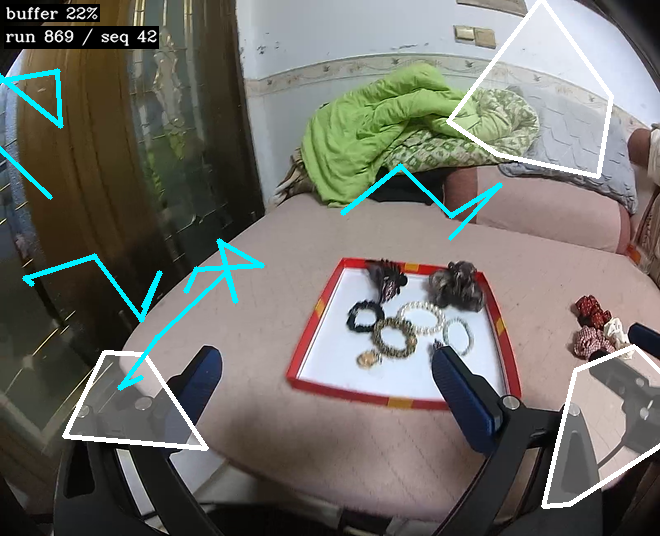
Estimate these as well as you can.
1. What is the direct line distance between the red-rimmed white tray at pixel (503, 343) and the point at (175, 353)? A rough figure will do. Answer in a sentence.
Going straight from the red-rimmed white tray at pixel (503, 343) to the point at (175, 353) covers 471 mm.
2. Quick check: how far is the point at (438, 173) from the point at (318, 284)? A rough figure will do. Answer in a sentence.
The actual distance between the point at (438, 173) and the point at (318, 284) is close to 546 mm.
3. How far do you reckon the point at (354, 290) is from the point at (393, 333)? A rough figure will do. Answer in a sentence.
The Euclidean distance from the point at (354, 290) to the point at (393, 333) measures 115 mm.
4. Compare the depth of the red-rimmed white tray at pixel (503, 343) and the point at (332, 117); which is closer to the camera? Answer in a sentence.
Comparing how far the red-rimmed white tray at pixel (503, 343) and the point at (332, 117) are from the camera, the nearer is the red-rimmed white tray at pixel (503, 343).
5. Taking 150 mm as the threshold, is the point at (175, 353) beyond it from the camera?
yes
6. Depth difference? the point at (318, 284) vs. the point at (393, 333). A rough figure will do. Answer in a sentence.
From the camera, the point at (318, 284) is more distant than the point at (393, 333) by 122 mm.
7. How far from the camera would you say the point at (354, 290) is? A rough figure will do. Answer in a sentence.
In this image, the depth of the point at (354, 290) is roughly 413 mm.
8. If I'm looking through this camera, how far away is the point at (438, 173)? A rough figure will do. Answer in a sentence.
The distance from the camera to the point at (438, 173) is 685 mm.
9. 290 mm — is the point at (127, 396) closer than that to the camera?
no
